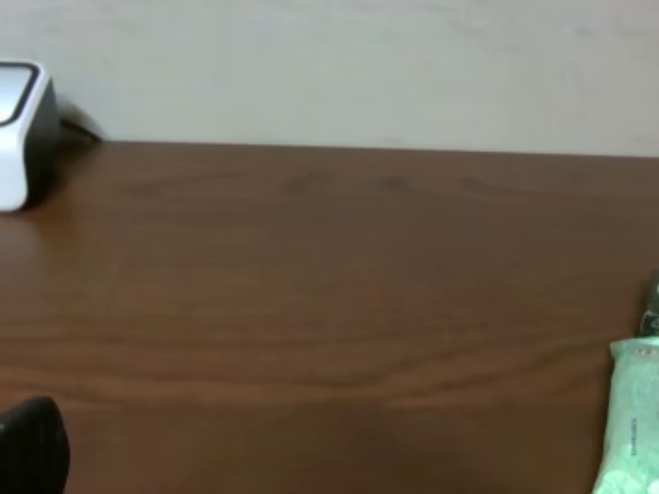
> Give the depth of pixel x=21, y=317 relative to the camera. In metres, please. Just the number.
0.378
> How far into the scene is pixel x=267, y=322, counting from the camera, in metres? Just the number.
0.384
> How far is pixel x=658, y=326 from pixel x=21, y=317, in metres? Just the number.
0.397
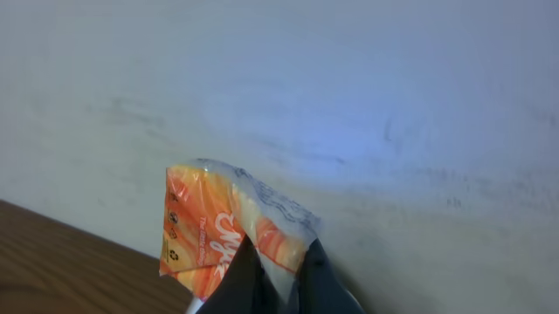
> Give the depth of pixel x=475, y=160 relative to the camera. In metres, please. Just the number.
0.147
> How far into the scene is pixel x=94, y=233, counting from the camera, in metres? Just the number.
0.289
> How far is pixel x=476, y=137 from pixel x=489, y=233, in metres? Just the number.
0.058
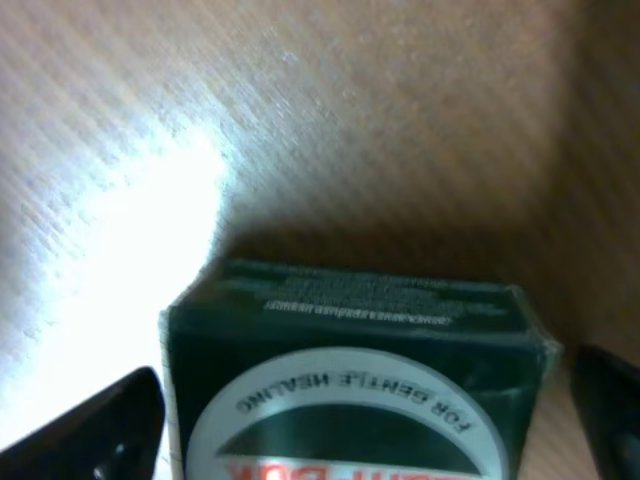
> Give the depth of pixel x=156, y=222 relative to the camera. In metres, please. Just the number.
0.094
> How far into the scene is pixel x=132, y=107, counting from the camera, in metres? Just the number.
0.087
> How far is pixel x=324, y=278 from pixel x=131, y=362, in metres? Just the number.
0.054
